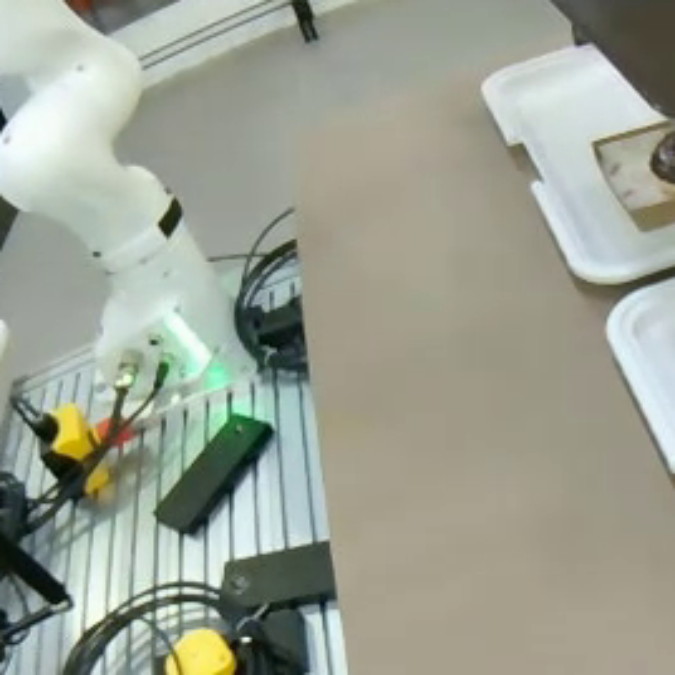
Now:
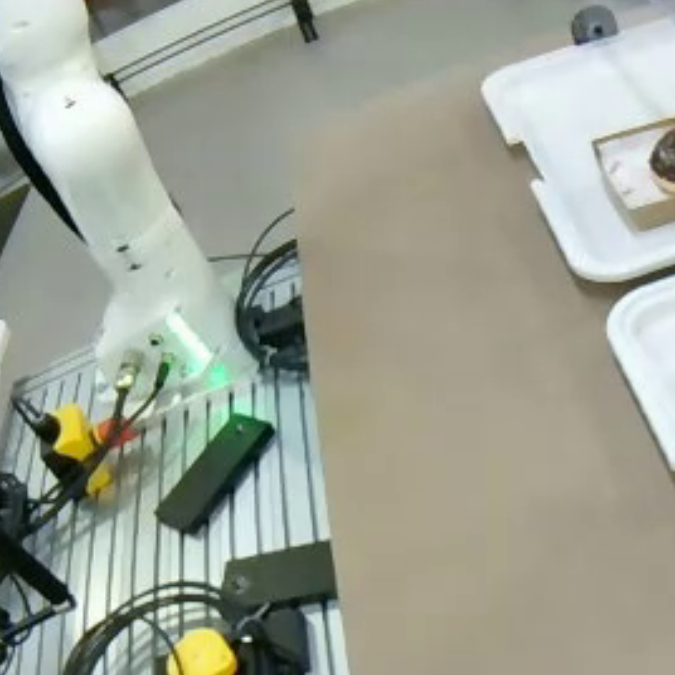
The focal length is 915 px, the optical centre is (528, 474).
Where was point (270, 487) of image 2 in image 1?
[269, 487]
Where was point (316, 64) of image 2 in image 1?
[316, 63]
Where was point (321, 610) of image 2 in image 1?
[320, 611]
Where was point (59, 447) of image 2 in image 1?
[57, 446]
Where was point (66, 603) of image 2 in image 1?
[64, 603]
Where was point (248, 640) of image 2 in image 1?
[247, 641]
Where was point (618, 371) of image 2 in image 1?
[618, 373]
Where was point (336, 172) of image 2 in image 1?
[336, 172]
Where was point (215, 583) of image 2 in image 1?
[214, 583]
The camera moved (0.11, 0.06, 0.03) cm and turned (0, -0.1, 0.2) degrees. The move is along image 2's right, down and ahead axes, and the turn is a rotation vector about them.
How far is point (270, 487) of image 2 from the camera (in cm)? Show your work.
Same point in image 1: (269, 487)
Lens distortion: too large to triangulate
Depth by eye ≈ 91.5 cm
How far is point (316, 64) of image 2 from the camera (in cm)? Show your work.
Same point in image 1: (316, 63)
Lens distortion: too large to triangulate
Depth by eye ≈ 335.2 cm
